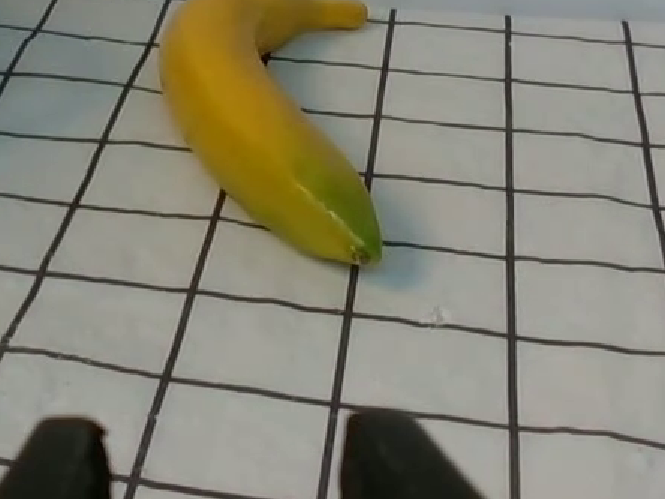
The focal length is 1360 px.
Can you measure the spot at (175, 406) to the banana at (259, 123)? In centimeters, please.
10.7 centimeters or so.
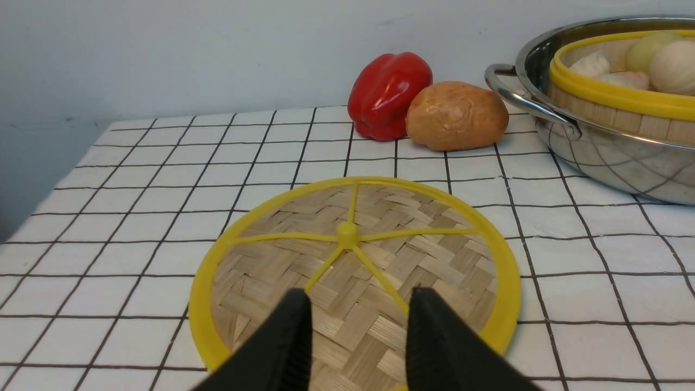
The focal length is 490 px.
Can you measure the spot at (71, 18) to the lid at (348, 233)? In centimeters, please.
38.7 centimeters or so.
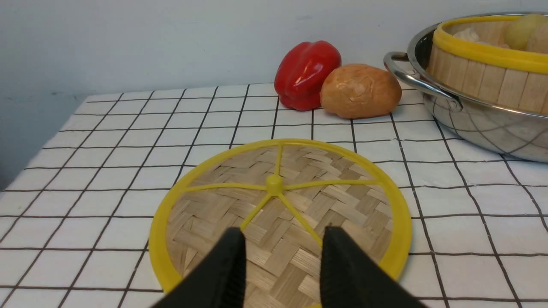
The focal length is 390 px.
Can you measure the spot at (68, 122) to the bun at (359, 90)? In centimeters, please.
37.3 centimeters or so.
